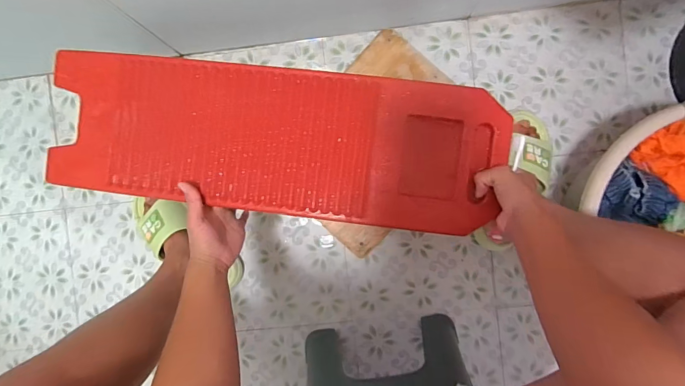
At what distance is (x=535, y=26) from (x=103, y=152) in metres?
0.820

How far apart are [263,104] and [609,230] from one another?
46.9cm

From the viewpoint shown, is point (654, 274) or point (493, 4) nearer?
point (654, 274)

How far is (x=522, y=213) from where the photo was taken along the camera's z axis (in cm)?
40.9

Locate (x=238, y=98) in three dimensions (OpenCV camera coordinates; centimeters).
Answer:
(-14.0, -12.8, 47.5)

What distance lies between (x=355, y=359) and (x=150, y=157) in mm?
574

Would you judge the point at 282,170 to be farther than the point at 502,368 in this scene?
No

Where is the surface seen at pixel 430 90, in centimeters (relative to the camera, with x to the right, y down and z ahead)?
(11.5, -13.5, 46.4)

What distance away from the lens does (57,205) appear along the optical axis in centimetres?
77.7

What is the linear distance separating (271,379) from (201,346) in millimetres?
468

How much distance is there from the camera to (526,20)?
0.729 metres

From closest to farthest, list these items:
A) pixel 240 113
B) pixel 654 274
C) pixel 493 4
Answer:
pixel 654 274 → pixel 240 113 → pixel 493 4

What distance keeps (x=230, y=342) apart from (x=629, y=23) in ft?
3.100

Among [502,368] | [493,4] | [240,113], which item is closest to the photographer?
[240,113]

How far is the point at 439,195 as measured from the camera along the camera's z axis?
1.555 feet

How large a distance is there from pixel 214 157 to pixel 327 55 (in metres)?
0.375

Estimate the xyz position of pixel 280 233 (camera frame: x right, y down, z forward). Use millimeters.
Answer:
(-131, 85, 750)

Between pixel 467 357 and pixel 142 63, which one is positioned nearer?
pixel 142 63

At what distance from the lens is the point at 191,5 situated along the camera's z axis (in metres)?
0.698

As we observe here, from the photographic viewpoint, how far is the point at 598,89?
2.408ft

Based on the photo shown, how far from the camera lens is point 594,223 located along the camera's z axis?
0.471 metres

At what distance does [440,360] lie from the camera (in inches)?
24.63

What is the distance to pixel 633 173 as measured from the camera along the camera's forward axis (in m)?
0.599
